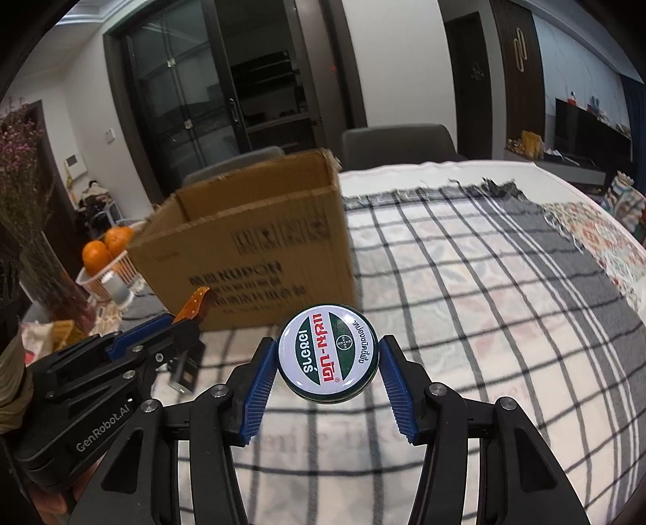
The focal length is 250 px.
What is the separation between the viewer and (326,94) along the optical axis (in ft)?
4.166

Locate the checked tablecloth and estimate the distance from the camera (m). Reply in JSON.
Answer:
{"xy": [485, 291], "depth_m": 0.258}

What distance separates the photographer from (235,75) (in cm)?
234.2

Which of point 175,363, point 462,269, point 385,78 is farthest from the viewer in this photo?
point 385,78

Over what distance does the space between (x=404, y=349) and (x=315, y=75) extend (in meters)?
1.659

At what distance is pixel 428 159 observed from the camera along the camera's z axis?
65.4 centimetres

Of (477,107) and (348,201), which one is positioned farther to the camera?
(477,107)

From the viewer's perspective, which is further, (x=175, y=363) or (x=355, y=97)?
(x=355, y=97)

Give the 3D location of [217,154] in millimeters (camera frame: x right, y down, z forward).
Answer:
(-717, -814, 1380)

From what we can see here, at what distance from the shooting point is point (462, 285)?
10.74 inches

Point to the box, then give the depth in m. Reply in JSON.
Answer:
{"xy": [259, 250], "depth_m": 0.209}

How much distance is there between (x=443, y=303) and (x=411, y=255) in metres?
0.095

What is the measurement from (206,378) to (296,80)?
12.107ft

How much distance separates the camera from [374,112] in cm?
117.4

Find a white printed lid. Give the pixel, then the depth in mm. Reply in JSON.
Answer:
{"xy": [328, 358], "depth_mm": 99}

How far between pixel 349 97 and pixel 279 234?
53.81 inches

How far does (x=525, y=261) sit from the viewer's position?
27.6 centimetres

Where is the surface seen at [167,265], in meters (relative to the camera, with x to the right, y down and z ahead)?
(-0.160, -0.013, 0.214)

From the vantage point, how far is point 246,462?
167mm

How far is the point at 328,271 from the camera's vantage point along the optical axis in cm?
22.9
